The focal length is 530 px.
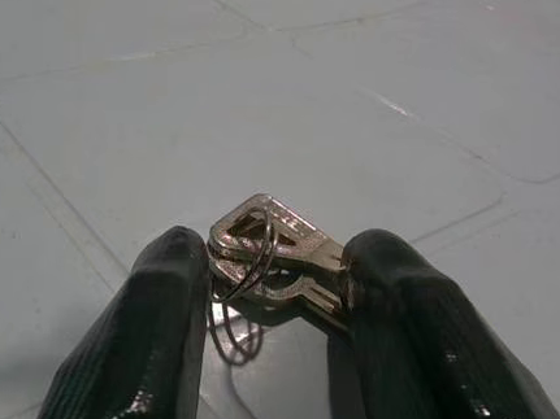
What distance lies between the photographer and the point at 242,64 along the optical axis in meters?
0.179

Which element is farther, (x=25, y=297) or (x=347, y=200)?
(x=347, y=200)

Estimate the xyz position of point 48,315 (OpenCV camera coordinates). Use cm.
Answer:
(-4.4, 2.0, 9.6)

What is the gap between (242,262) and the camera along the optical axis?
118 millimetres

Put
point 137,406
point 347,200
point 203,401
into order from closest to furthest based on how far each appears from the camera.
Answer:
point 137,406 → point 203,401 → point 347,200

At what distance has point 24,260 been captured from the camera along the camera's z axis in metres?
0.104

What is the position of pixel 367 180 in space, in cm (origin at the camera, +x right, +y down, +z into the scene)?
(2.2, -0.7, 14.0)

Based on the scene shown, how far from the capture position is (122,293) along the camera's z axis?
0.081 meters

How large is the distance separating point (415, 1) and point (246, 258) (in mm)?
179

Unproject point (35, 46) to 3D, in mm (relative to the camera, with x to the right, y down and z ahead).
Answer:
(-79, -53, 166)

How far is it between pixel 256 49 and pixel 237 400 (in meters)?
0.132

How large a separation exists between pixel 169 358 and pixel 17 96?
0.110 m

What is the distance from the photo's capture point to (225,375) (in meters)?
0.094

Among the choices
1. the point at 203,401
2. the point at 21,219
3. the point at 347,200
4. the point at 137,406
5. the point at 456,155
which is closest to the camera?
the point at 137,406

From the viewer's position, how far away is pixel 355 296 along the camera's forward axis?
0.102 metres

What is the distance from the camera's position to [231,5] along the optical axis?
213 mm

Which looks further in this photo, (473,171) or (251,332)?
(473,171)

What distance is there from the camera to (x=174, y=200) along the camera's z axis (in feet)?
0.400

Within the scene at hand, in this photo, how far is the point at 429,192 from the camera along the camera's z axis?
142 millimetres

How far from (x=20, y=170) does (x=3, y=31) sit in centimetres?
7.5

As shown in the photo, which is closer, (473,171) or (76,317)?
(76,317)

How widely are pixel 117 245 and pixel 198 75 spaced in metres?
0.078
